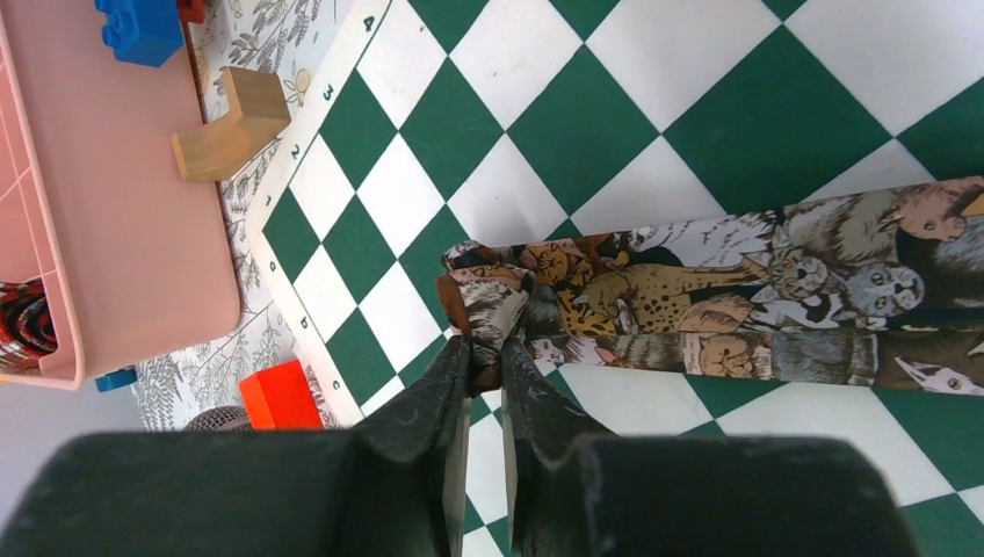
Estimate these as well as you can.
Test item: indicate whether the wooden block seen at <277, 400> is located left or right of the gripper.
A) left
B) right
A)
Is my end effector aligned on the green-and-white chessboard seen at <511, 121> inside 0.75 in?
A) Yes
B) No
B)
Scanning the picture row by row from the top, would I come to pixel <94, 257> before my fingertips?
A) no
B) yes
B)
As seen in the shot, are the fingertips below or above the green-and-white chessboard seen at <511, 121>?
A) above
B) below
B)
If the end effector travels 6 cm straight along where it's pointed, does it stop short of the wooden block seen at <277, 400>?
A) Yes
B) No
B)
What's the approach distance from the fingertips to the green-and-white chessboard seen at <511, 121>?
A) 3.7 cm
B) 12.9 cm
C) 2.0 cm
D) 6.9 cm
D)
